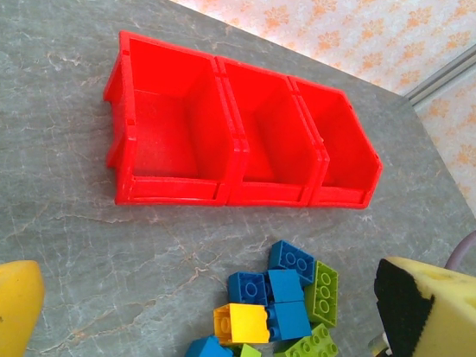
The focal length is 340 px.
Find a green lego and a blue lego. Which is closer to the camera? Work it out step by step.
Green lego: at (320, 294), depth ~ 37.2 cm
Blue lego: at (245, 287), depth ~ 33.2 cm
Comparison: 33.2 < 37.2
Closer: blue lego
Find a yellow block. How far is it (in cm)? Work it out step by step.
Position in the image: (239, 322)
Edge pixels: (214, 324), (266, 323)
Span in the image = sqrt((266 - 214)**2 + (324 - 323)**2) = 52 px
Actual span ~ 4.8 cm
Depth = focal length * actual span / span in the image = 340 * 4.8 / 52 = 31.4 cm
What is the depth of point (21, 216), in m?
0.294
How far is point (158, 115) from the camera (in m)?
0.428
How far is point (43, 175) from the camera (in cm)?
32.2
